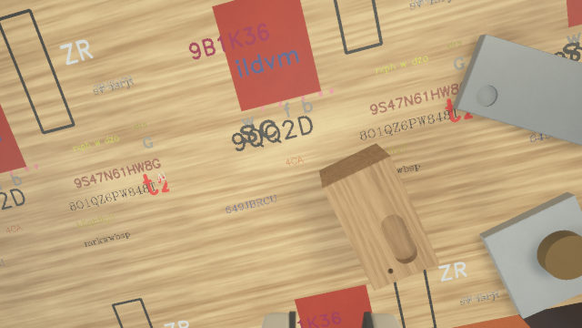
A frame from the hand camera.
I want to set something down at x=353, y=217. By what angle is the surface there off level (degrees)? 0
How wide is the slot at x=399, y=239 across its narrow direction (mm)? 19
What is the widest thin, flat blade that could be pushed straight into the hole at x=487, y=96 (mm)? 18
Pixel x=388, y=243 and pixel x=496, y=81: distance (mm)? 166
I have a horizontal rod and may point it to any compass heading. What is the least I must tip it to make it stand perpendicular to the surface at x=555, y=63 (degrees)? 90
